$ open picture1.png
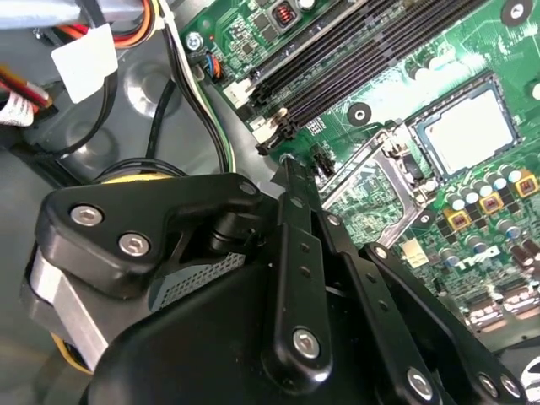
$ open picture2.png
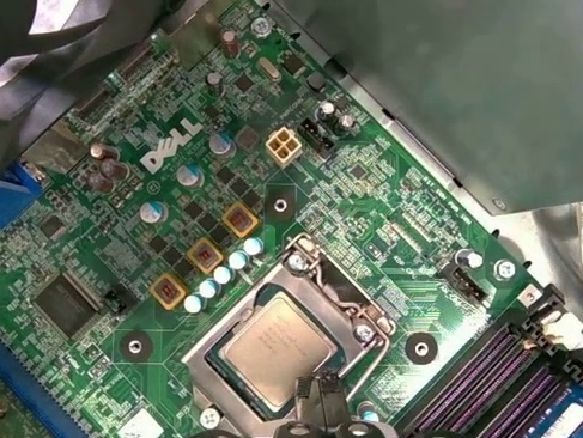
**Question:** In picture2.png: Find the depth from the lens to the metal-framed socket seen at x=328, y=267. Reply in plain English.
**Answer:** The metal-framed socket seen at x=328, y=267 sits about 7.0 inches away.

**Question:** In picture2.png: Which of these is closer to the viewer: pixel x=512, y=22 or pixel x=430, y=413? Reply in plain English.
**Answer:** Pixel x=512, y=22, I think.

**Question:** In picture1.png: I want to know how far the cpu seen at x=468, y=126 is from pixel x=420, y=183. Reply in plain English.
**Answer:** 1.4 inches or so.

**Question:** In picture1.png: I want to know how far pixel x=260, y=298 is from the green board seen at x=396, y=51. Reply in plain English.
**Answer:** I'd say 5.0 inches.

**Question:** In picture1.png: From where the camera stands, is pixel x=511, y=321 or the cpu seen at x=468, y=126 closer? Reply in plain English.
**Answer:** The cpu seen at x=468, y=126 is in front.

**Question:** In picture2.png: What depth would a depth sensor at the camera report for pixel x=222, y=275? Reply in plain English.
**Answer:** Approximately 6.7 inches.

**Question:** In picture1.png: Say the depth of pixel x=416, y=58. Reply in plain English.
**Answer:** The depth is 6.0 inches.

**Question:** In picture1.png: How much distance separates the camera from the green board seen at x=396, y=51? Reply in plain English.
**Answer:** The camera is 5.8 inches from the green board seen at x=396, y=51.

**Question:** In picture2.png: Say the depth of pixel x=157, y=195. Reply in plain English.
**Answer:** Roughly 7.1 inches.

